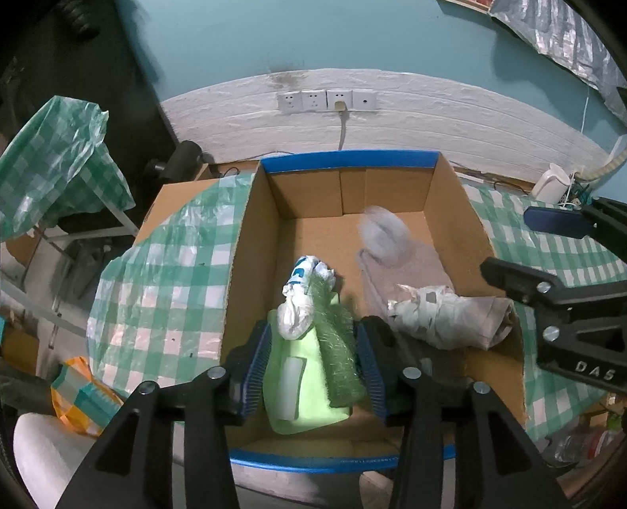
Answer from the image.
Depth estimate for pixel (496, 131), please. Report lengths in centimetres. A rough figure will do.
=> 64
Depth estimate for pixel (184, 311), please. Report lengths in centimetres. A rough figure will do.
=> 30
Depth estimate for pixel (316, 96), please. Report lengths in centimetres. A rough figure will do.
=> 70
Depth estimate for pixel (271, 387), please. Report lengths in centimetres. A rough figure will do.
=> 22
